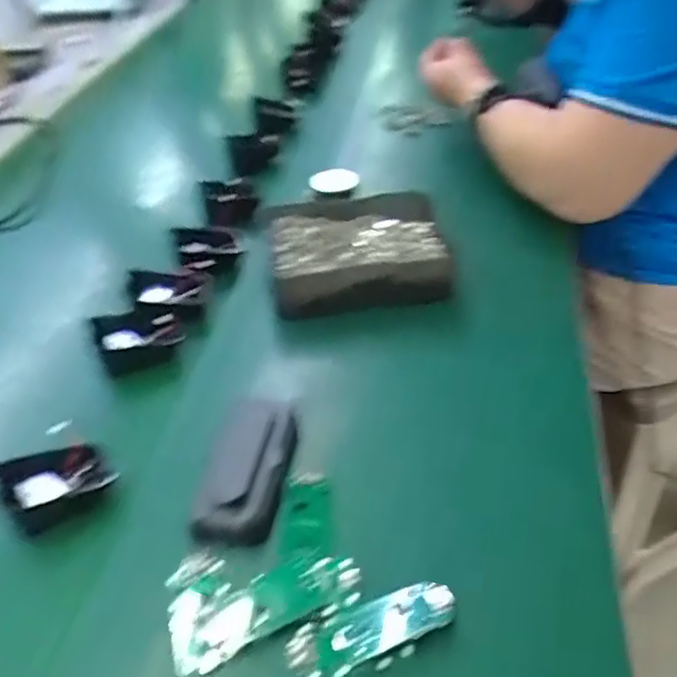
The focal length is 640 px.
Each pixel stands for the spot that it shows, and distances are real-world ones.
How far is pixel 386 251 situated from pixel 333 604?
312 mm

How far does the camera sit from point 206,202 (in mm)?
664

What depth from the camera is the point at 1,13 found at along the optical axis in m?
1.298

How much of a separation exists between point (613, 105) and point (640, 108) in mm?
23

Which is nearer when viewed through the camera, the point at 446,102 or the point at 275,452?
the point at 275,452

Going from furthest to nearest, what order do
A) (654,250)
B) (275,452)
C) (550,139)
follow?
(654,250) → (550,139) → (275,452)

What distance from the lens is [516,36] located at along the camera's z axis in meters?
0.808

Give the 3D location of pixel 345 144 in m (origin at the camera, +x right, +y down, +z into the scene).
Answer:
(0.009, -0.250, 0.827)

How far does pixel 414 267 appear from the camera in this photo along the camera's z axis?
53.5 cm

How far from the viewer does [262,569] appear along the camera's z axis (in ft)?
1.240

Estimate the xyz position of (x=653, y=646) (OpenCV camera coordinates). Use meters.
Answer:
(0.493, 0.481, 1.008)

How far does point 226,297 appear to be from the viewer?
60.0 cm

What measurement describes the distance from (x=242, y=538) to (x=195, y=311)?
0.233 metres

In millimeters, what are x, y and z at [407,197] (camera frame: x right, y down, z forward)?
(68, -138, 628)

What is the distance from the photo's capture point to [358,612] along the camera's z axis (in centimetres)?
35.3

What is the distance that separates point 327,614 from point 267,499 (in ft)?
0.248

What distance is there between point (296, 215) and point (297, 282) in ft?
0.344

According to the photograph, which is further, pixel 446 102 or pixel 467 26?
pixel 467 26

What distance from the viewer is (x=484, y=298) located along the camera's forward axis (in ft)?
1.814

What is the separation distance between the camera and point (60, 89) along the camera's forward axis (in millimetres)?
1156

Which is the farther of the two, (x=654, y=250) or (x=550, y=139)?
(x=654, y=250)

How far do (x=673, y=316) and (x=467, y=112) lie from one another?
33.9cm

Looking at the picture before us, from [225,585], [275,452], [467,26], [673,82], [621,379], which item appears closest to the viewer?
[225,585]
